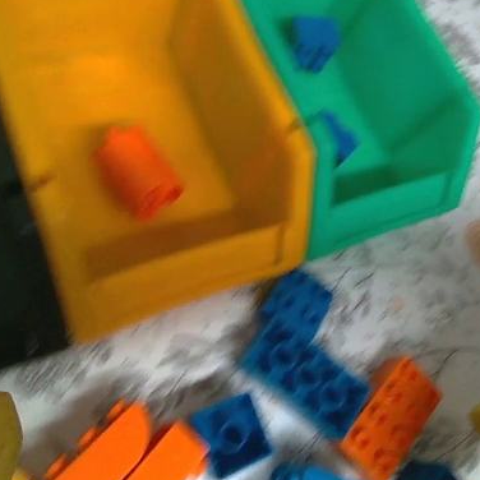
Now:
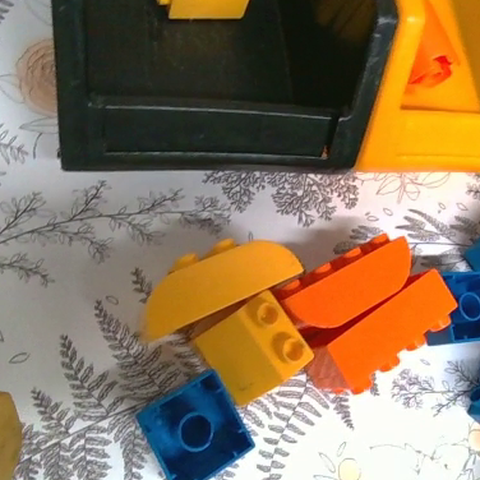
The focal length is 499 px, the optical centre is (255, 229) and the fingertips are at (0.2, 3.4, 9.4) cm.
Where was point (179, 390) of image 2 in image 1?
out of view
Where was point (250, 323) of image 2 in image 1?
out of view
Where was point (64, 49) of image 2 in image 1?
out of view
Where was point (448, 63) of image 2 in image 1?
[169, 187]
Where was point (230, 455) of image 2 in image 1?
out of view
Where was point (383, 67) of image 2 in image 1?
[46, 265]
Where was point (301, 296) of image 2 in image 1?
out of view
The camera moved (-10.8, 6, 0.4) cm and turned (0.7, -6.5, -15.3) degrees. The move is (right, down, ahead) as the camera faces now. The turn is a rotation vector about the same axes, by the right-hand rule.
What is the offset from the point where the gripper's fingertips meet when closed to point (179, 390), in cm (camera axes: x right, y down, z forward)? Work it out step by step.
Same point in image 1: out of view, so can't triangulate
Depth ≈ 17.3 cm
Right of the camera = (x - centre x) · depth / focal length = (179 - 255) · 17.3 / 499 = -2.6 cm
Down from the camera = (y - centre y) · depth / focal length = (390 - 229) · 17.3 / 499 = 5.6 cm
Offset = (right, down, depth) - fingertips = (-2.6, 5.6, 17.3) - (0.2, 3.4, 9.4) = (-2.8, 2.2, 7.9) cm
Is that point where the fingertips would close? no
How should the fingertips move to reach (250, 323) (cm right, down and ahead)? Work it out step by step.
Same point in image 1: out of view, so can't triangulate
Depth ≈ 18.3 cm
Right of the camera = (x - centre x) · depth / focal length = (250 - 255) · 18.3 / 499 = -0.2 cm
Down from the camera = (y - centre y) · depth / focal length = (323 - 229) · 18.3 / 499 = 3.4 cm
Offset = (right, down, depth) - fingertips = (-0.2, 3.4, 18.3) - (0.2, 3.4, 9.4) = (-0.4, 0.0, 8.9) cm
Is that point where the fingertips would close? no
